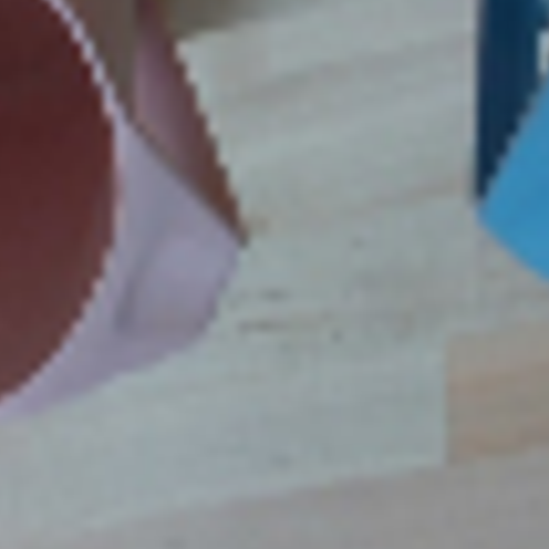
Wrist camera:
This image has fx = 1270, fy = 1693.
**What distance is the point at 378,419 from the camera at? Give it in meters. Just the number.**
0.401

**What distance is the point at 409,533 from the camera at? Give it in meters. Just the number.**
0.418

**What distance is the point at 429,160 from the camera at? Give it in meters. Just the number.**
0.369

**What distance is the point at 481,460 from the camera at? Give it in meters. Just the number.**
0.409

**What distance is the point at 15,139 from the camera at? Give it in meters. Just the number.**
0.328

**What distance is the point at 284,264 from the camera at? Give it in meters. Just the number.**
0.378

